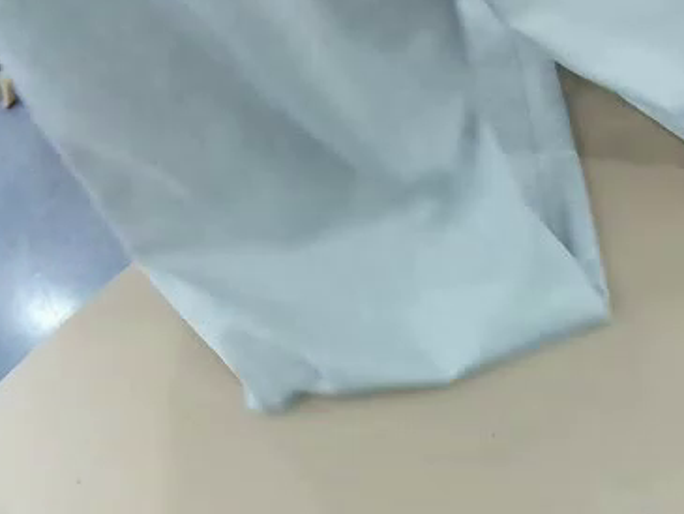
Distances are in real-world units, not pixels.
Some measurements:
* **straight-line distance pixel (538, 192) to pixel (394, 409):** 19.4 cm
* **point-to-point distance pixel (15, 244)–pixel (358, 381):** 176.3 cm
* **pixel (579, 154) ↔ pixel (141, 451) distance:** 41.5 cm
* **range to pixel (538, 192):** 49.4 cm
